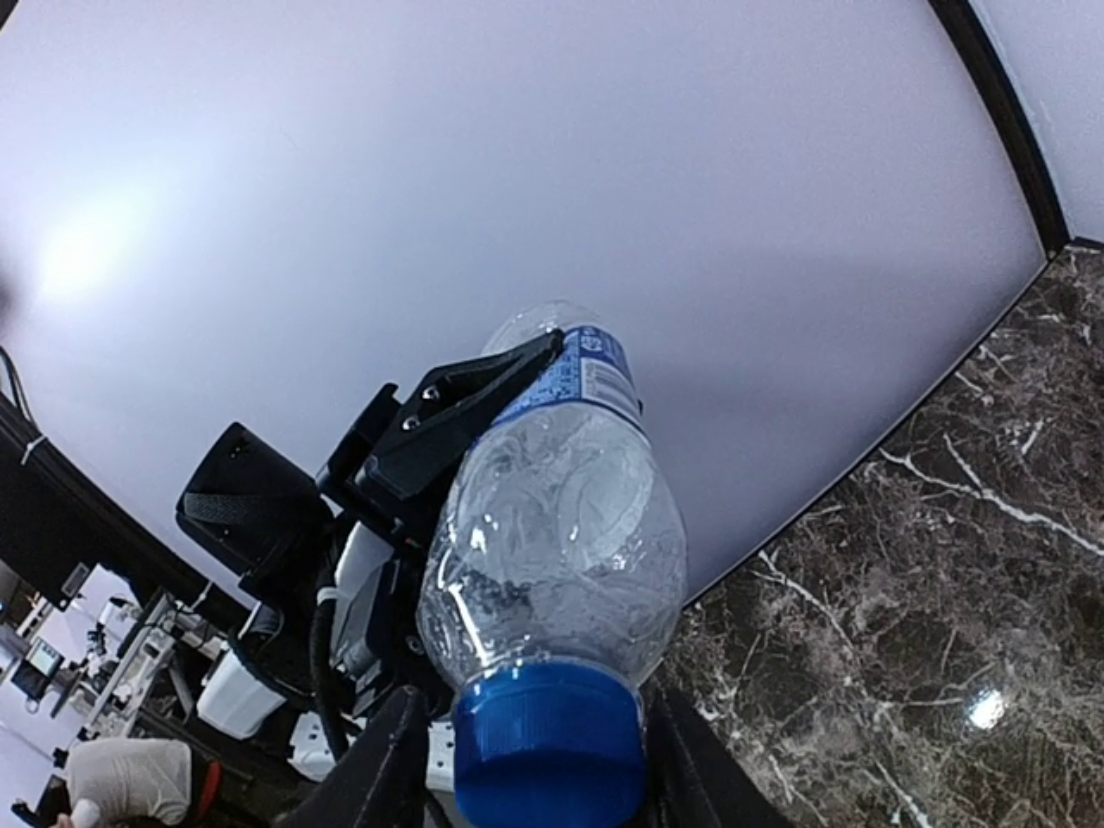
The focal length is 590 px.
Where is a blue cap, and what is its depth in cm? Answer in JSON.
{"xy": [549, 742], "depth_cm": 7.1}
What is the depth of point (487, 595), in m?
0.10
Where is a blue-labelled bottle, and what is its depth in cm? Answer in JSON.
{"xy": [554, 590], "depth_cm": 10.2}
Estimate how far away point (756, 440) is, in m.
0.56
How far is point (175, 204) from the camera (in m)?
0.42
